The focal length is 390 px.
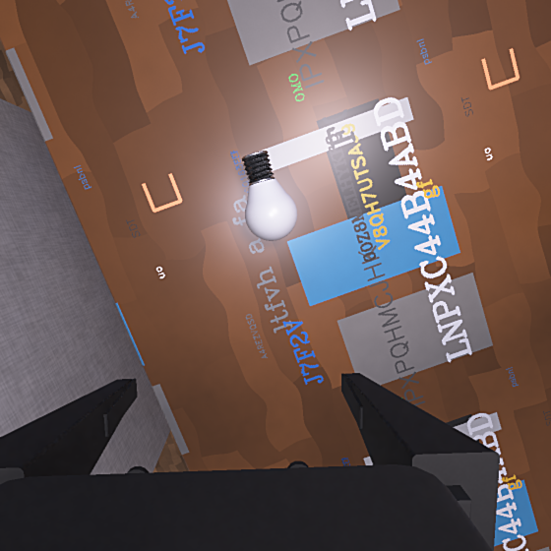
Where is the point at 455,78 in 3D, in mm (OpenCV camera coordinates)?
(173, -190, 375)

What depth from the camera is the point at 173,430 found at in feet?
1.379

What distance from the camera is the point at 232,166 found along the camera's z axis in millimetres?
380

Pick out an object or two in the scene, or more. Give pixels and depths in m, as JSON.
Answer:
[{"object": "bulb", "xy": [267, 201], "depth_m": 0.341}]

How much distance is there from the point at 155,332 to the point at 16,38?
0.301 meters

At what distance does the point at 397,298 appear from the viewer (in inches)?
16.00

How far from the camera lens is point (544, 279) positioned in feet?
1.342

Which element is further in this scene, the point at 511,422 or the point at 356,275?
the point at 511,422

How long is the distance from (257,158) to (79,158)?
175mm

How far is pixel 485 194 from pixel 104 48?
0.393m

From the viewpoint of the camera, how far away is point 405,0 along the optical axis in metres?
0.362

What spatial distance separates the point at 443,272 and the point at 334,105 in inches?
7.90

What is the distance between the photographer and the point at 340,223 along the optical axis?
39.2cm

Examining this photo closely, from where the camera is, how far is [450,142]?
38.4cm

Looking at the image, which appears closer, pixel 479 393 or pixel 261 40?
pixel 261 40

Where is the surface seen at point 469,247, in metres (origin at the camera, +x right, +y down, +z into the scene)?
(0.200, -0.029, 0.401)

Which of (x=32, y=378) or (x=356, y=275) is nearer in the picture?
(x=356, y=275)

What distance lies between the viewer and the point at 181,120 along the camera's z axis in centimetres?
37.2
